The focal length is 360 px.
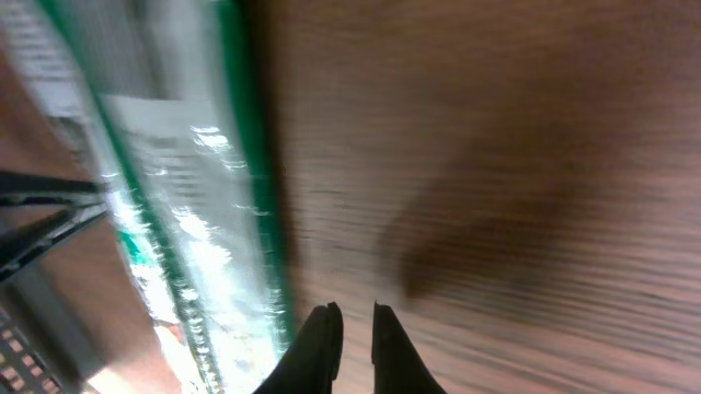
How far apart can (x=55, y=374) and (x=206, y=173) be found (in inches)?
19.74

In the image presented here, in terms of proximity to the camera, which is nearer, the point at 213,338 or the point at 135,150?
the point at 135,150

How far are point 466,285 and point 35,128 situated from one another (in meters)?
0.255

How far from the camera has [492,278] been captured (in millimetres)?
80

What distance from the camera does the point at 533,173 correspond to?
6.5 cm

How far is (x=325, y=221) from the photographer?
10.3 cm

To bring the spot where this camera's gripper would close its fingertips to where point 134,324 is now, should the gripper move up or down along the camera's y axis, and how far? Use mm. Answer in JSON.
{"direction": "down", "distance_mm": 70}

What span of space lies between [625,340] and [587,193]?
33 mm

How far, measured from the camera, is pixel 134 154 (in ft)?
0.392

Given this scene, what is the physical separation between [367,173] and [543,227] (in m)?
0.040

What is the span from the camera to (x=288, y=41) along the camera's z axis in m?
0.083

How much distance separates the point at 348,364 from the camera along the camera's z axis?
12.9cm

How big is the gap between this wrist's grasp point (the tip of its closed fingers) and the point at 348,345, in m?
0.034

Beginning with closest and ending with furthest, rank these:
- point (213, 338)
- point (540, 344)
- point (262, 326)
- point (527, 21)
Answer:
point (527, 21) → point (540, 344) → point (262, 326) → point (213, 338)

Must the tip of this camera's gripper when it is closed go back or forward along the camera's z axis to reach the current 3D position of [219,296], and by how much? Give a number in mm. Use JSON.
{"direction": "forward", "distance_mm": 44}

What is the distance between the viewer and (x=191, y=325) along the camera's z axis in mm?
168

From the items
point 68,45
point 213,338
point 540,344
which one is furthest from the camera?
point 213,338

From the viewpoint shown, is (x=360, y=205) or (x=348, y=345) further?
(x=348, y=345)

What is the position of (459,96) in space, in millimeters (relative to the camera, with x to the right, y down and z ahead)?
(21, -19, 67)

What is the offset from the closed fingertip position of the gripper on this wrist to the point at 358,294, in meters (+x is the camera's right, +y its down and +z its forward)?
(0.004, -0.004, 0.014)

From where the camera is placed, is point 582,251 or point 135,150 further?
point 135,150

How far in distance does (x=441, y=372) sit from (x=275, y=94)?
9.2 centimetres

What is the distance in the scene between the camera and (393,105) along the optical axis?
0.248 ft

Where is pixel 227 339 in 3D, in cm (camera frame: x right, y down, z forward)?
(-5.2, 6.3, 15.4)

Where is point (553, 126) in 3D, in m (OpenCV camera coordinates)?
(0.035, -0.012, 0.060)

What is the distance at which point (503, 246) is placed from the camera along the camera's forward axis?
0.075 metres
